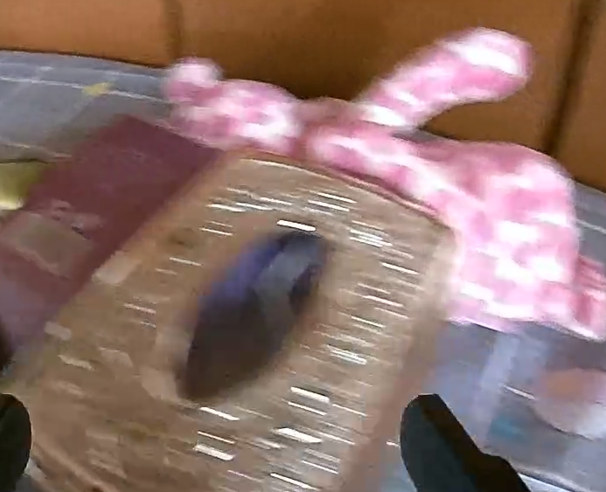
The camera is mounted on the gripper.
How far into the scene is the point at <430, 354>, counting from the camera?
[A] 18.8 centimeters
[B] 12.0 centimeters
A
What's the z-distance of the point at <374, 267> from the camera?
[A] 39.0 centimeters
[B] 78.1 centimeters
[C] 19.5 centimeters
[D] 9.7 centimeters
C
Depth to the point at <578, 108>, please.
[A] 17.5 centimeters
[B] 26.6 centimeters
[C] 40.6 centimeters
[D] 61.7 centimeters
C
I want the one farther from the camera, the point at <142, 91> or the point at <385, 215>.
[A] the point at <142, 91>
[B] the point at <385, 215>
A
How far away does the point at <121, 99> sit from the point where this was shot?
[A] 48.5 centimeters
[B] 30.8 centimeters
A
